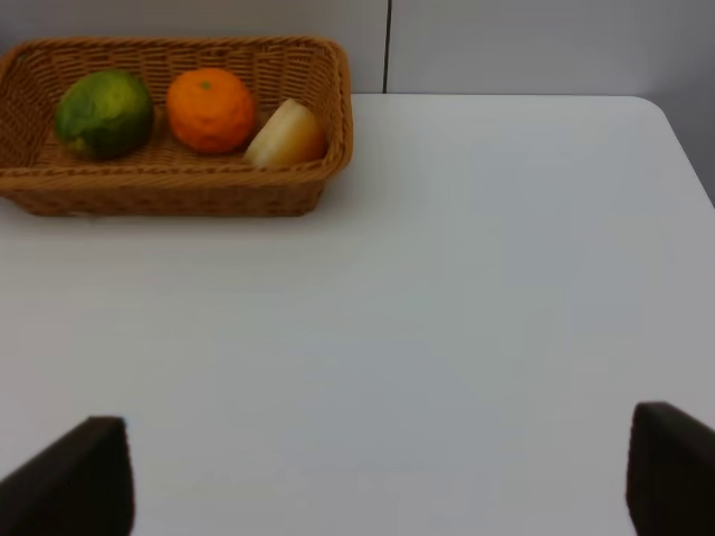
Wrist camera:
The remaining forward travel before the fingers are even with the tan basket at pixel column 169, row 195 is 39.2 centimeters.
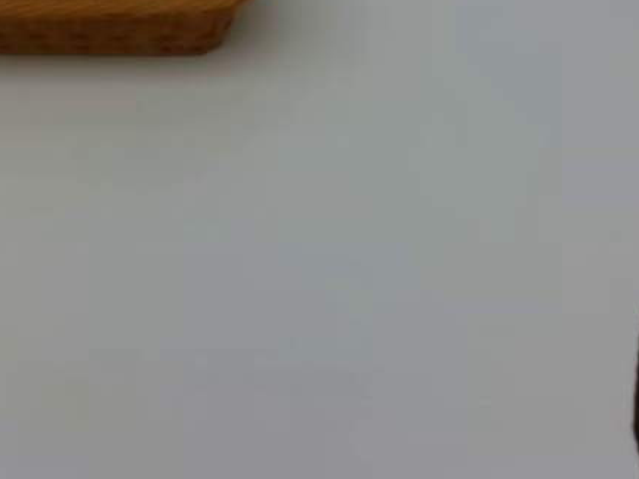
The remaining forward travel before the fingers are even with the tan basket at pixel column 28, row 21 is 38.3 centimeters.
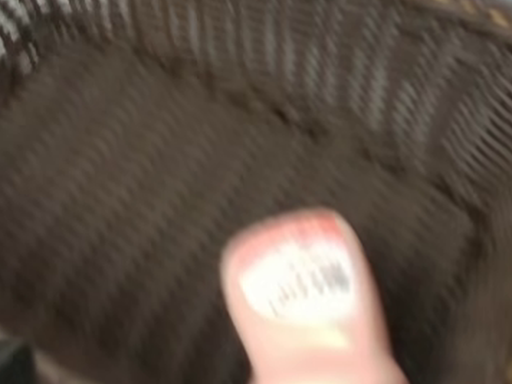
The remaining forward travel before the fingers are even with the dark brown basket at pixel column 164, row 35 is 30.6 centimeters.
